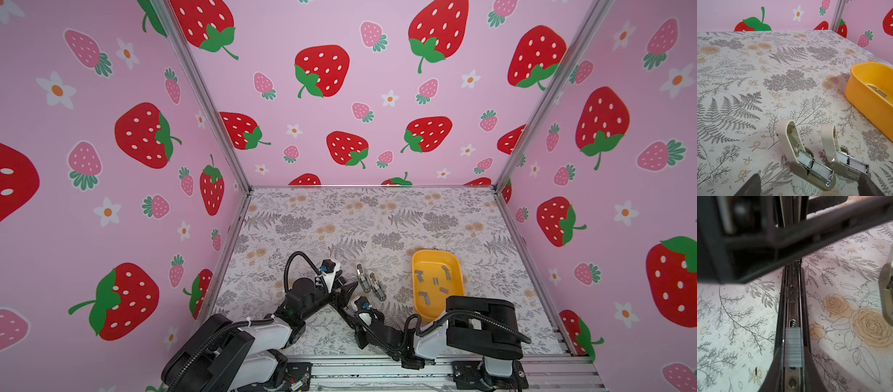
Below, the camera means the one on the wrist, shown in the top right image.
Check whether the yellow tray at pixel (852, 71) lies right of the TCP.
yes
To line the tool tip up with the yellow tray at pixel (852, 71), do you move up or down in the image?
up
how far in front of the tool tip is the yellow tray at pixel (852, 71), along the approach
236 mm
